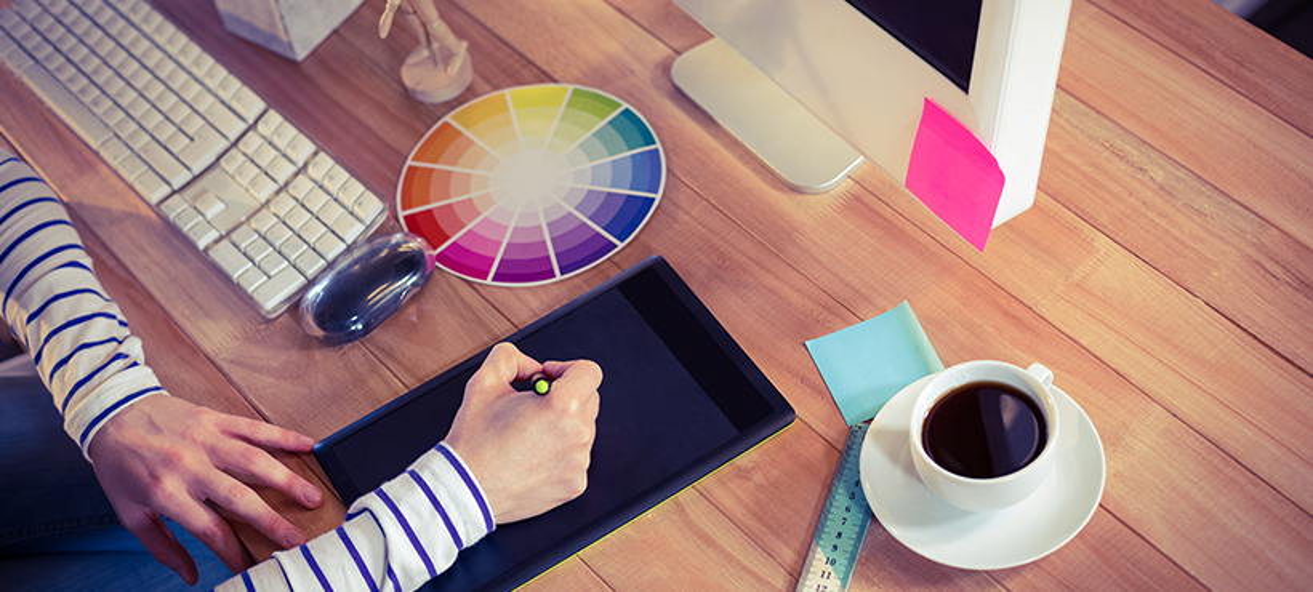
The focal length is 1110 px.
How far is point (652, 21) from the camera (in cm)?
93.7
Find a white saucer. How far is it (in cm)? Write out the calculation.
Position in the image: (982, 528)
Edges: (863, 490), (1097, 500)
Apparent span = √((1097 - 863)² + (500 - 490)²) = 234 px
Physical span ≈ 13.8 cm
Distance from the camera = focal length × physical span / apparent span = 1110 × 13.8 / 234 = 65.5 cm
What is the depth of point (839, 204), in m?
0.82
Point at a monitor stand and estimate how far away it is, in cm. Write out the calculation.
Position in the image: (764, 117)
Edges: (684, 53), (843, 180)
Apparent span = √((843 - 684)² + (180 - 53)²) = 203 px
Physical span ≈ 15.6 cm
Distance from the camera = focal length × physical span / apparent span = 1110 × 15.6 / 203 = 85.3 cm
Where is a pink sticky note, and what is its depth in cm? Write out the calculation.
Position in the image: (955, 175)
Edges: (926, 100), (983, 248)
Apparent span = √((983 - 926)² + (248 - 100)²) = 159 px
Physical span ≈ 9.9 cm
Distance from the camera = focal length × physical span / apparent span = 1110 × 9.9 / 159 = 69.1 cm
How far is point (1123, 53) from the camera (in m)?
0.85
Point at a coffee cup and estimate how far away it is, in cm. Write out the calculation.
Position in the image: (985, 434)
Edges: (932, 492), (1043, 367)
Apparent span = √((1043 - 932)² + (492 - 367)²) = 167 px
Physical span ≈ 9.5 cm
Distance from the camera = focal length × physical span / apparent span = 1110 × 9.5 / 167 = 63.1 cm
